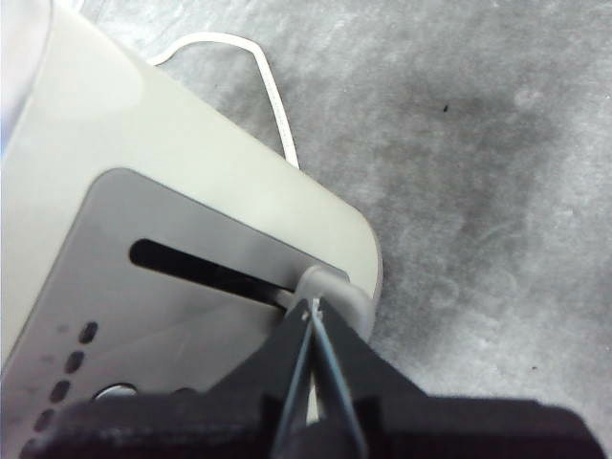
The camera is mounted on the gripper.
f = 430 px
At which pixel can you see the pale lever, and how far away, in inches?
column 330, row 290, 5.4 in
